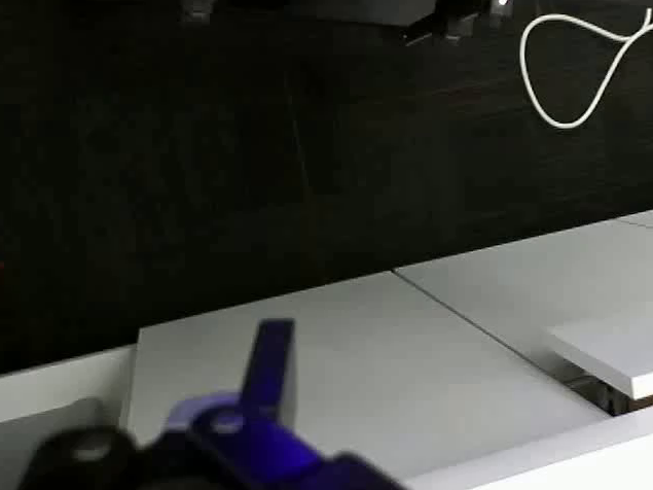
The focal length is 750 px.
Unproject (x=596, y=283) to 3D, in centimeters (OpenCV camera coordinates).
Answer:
(36.3, 5.2, 99.7)

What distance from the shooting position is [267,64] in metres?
1.310

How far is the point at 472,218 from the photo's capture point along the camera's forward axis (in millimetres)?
1433

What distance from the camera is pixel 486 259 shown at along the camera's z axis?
127.3 centimetres

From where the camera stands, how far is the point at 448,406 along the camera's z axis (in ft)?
2.317

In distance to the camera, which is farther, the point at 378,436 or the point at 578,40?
the point at 578,40

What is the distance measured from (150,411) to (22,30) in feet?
2.331

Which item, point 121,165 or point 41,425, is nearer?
point 41,425

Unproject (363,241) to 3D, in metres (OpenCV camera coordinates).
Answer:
(0.069, -0.006, 1.395)

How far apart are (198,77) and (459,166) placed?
1.632 ft

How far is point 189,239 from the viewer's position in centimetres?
133.1

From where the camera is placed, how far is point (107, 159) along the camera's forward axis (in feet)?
4.206

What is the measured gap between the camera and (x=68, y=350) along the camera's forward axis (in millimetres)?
1320

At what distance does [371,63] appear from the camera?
1.346m

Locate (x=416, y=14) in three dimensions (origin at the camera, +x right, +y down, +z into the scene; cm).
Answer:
(15.8, -40.0, 131.9)

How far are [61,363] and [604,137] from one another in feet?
3.518

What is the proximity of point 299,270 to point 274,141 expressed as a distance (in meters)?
0.236

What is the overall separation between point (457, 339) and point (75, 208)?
0.719 meters

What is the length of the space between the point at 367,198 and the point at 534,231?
0.347 metres

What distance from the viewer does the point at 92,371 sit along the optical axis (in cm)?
117.3

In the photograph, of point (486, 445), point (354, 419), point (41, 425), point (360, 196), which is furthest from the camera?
point (360, 196)

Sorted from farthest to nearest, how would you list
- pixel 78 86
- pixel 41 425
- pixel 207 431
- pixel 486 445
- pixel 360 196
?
pixel 360 196, pixel 78 86, pixel 41 425, pixel 486 445, pixel 207 431

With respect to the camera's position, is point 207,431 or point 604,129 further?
point 604,129
